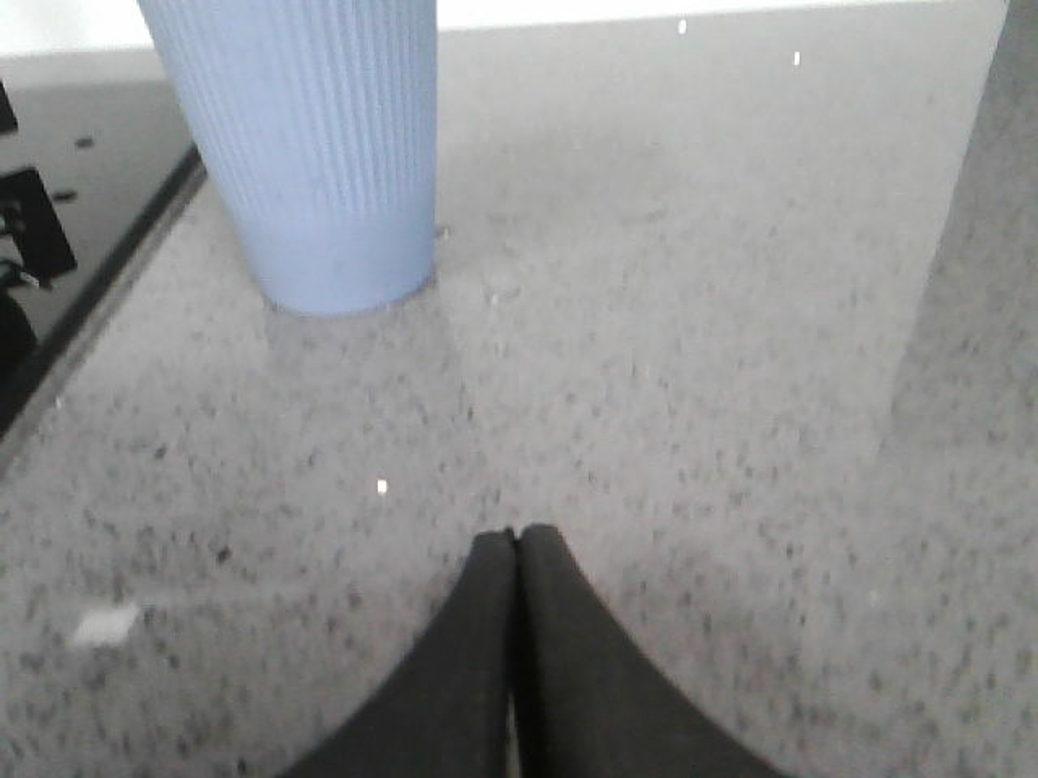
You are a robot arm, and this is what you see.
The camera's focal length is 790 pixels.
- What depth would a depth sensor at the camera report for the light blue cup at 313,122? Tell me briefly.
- The light blue cup at 313,122 sits about 19.9 centimetres away.
